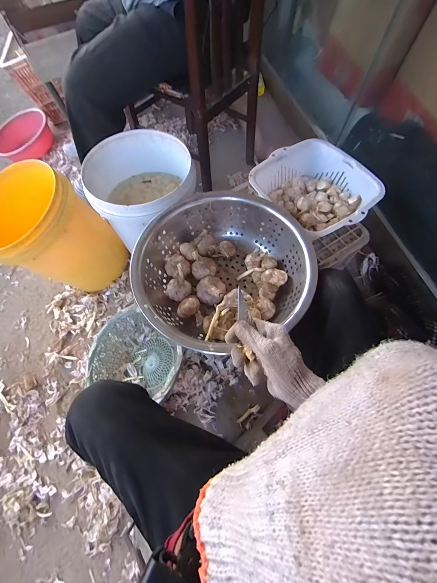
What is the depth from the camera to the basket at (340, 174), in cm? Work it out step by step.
Opposite edges: (274, 150), (360, 221)
Real size across the view ≈ 29.2 cm
Size in the image = √((360 − 274)² + (221 − 150)²) = 112 px
Focal length ≈ 250 px
Depth = focal length × real size / size in the image = 250 × 29.2 / 112 = 65.2 cm
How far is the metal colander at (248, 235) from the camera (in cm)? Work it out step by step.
Opposite edges: (129, 273), (317, 273)
Real size across the view ≈ 41.4 cm
Size in the image = 317 − 129 = 188 px
Depth = focal length × real size / size in the image = 250 × 41.4 / 188 = 55.1 cm
